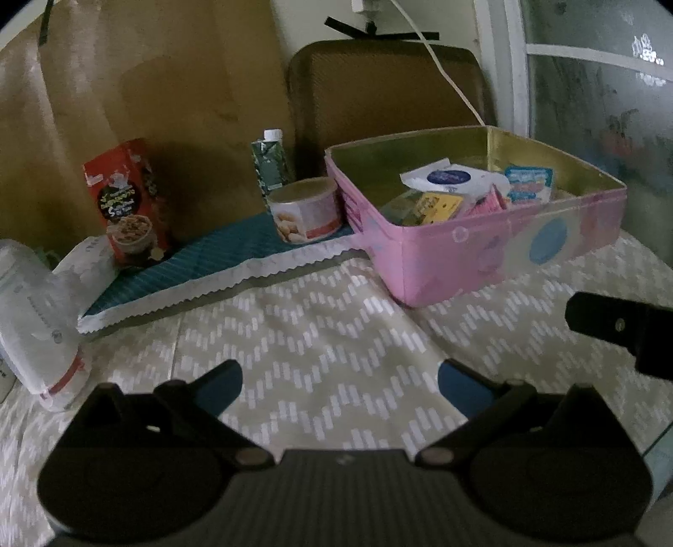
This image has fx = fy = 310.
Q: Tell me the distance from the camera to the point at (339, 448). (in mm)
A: approx. 155 millimeters
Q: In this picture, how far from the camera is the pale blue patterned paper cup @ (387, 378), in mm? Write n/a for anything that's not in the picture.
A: n/a
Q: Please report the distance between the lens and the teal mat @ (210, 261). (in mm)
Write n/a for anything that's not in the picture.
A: approx. 357 millimeters
